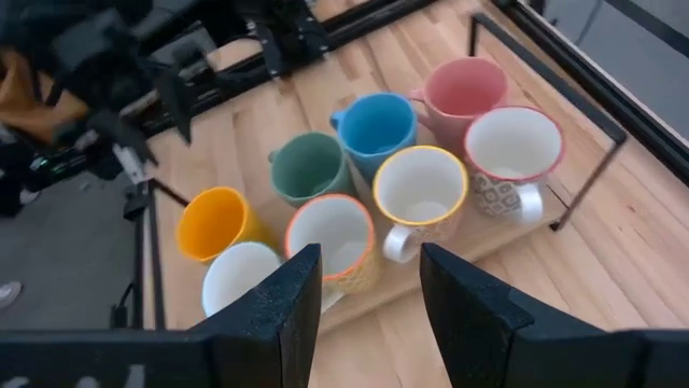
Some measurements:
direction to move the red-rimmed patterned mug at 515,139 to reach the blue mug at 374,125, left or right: left
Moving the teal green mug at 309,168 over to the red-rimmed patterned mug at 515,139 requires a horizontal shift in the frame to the right.
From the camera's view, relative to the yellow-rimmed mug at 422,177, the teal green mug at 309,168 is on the left.
